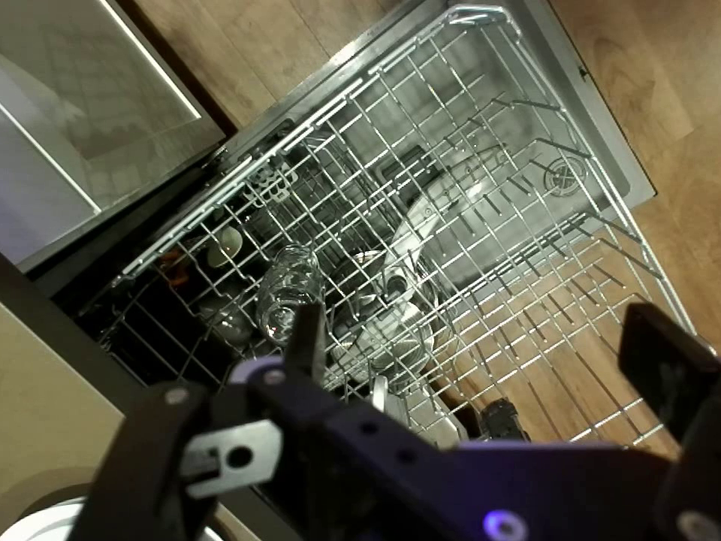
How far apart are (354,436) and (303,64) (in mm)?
1226

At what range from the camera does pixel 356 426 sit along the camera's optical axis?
0.093 m

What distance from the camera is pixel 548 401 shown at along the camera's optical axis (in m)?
1.540

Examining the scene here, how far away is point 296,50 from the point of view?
1.202 meters

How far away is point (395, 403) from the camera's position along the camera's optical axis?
791 millimetres

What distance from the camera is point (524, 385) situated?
1.520 meters

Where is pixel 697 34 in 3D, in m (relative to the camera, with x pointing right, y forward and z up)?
(0.729, 1.179, 0.510)

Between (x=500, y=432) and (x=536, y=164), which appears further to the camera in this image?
(x=536, y=164)

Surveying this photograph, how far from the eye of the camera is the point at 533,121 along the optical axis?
1.060 meters

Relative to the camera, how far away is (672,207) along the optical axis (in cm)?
132.0

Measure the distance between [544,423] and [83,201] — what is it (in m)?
1.376

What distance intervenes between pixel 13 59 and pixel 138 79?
311 mm

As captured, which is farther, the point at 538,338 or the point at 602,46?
the point at 538,338

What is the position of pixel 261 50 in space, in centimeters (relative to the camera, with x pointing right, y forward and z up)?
(-21.3, 120.2, 47.7)

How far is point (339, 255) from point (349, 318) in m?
0.087

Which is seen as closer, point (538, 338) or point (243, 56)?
point (243, 56)

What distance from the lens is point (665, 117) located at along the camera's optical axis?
124.2 cm

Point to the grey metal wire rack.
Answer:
(550, 292)
